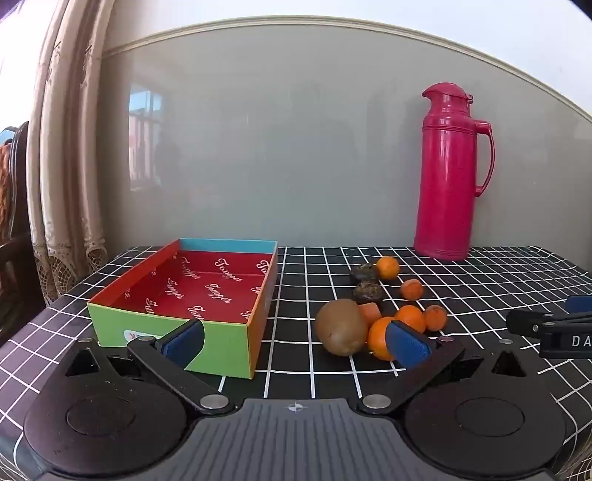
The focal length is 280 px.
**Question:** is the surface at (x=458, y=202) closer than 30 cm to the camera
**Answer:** no

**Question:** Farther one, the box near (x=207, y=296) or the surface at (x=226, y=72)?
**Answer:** the surface at (x=226, y=72)

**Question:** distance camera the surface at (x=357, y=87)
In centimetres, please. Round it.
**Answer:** approx. 52 cm

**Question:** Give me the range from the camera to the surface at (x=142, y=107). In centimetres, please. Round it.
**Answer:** approx. 52 cm

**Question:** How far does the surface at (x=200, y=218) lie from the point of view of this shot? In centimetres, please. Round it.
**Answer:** approx. 60 cm

